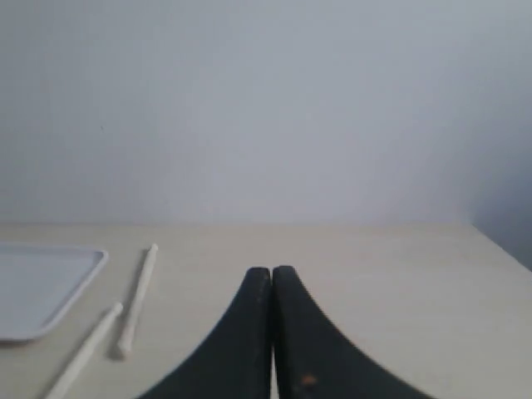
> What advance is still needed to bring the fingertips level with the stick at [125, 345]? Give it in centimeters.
24.0 cm
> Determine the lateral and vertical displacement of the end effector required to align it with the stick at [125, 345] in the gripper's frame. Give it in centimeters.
14.2 cm left, 23.0 cm down
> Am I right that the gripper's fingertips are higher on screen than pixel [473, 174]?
no
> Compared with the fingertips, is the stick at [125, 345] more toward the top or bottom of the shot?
bottom
